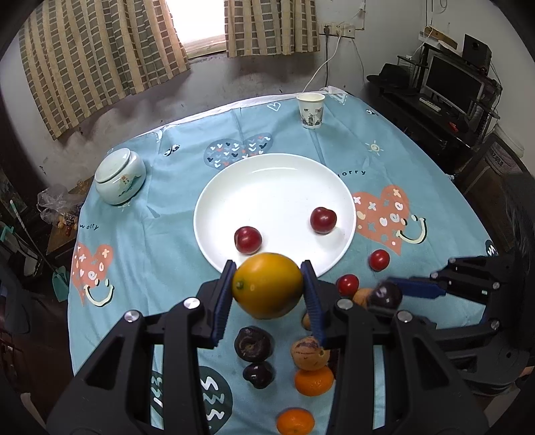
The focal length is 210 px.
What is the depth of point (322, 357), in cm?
17.3
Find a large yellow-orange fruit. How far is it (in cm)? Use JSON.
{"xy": [268, 284], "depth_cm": 9.3}
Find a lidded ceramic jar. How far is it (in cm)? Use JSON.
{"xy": [119, 176], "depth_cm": 35.0}
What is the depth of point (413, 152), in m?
0.406
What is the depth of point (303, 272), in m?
0.111
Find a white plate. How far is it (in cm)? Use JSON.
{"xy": [278, 181], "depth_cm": 37.9}
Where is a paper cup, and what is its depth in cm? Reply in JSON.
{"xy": [310, 110], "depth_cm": 45.3}
